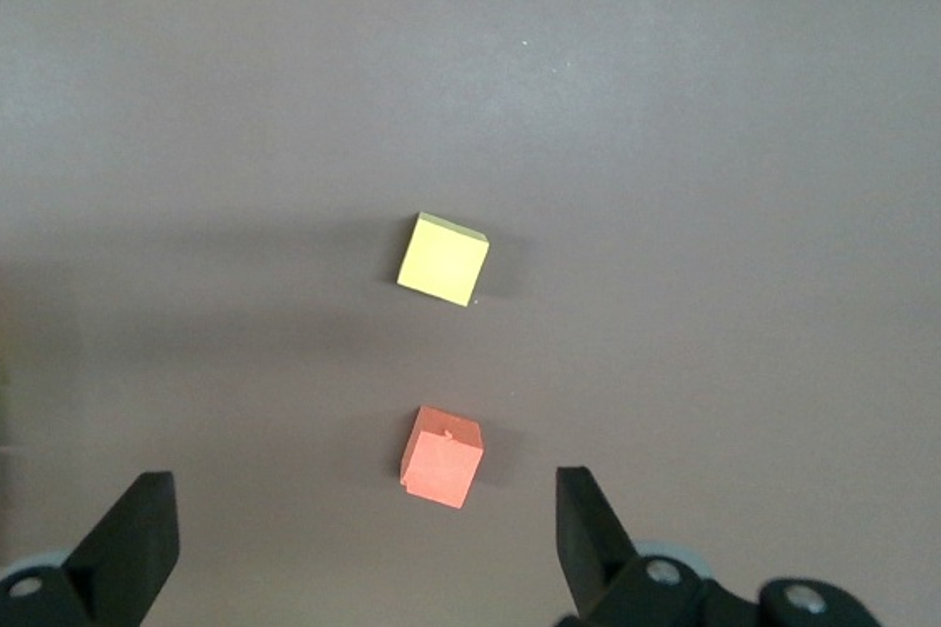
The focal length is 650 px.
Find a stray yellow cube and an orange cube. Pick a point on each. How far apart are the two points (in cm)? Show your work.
Stray yellow cube: pixel (446, 252), depth ≈ 54.3 cm
Orange cube: pixel (442, 456), depth ≈ 57.2 cm
Offset across the image ≈ 18.1 cm
Depth offset = 57.2 − 54.3 = 2.9 cm
Straight-line distance = √(offset across the image² + depth offset²) = √(18.1² + 2.9²) = 18.3 cm
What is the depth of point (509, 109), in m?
0.58
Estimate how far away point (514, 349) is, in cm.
61.5
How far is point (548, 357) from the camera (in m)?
0.62
